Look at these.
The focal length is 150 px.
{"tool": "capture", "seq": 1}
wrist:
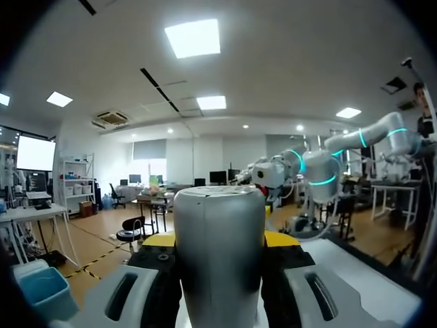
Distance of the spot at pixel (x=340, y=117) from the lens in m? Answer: 3.37m.
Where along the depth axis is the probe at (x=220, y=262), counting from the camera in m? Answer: 0.07m.
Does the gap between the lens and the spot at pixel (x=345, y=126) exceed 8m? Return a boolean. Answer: False
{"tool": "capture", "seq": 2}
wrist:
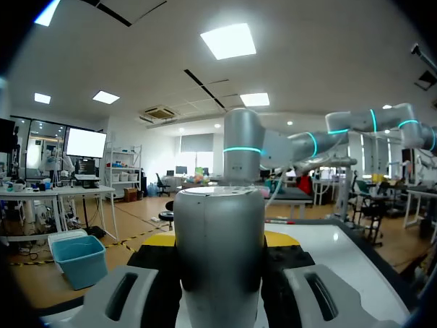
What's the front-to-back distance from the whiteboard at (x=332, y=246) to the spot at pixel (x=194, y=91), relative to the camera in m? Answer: 2.55m.
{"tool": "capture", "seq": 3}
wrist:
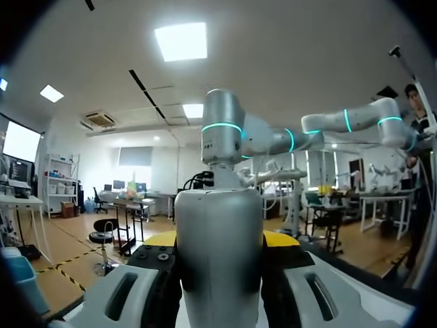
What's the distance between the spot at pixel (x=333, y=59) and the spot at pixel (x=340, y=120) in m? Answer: 1.88m.
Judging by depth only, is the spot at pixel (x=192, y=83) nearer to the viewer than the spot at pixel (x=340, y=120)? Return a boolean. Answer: False
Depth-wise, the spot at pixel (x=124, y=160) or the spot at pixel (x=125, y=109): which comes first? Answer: The spot at pixel (x=125, y=109).
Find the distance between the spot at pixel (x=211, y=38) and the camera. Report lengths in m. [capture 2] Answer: 1.40m.
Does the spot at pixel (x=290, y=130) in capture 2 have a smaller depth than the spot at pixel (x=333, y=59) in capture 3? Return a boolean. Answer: False
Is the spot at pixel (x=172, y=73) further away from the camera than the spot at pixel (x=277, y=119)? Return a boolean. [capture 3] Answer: False
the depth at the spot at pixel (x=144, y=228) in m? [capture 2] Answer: 2.19m.
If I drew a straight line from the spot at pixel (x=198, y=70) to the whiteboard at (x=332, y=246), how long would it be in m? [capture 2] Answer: 2.69m.
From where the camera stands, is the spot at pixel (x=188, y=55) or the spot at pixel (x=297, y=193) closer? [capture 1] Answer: The spot at pixel (x=188, y=55).
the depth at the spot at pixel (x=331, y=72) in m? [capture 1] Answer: 1.64m.
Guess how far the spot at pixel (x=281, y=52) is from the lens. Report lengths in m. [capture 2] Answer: 1.58m.
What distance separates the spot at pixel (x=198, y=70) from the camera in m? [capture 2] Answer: 2.18m.
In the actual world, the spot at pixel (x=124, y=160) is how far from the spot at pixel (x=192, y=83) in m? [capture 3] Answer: 3.87m.
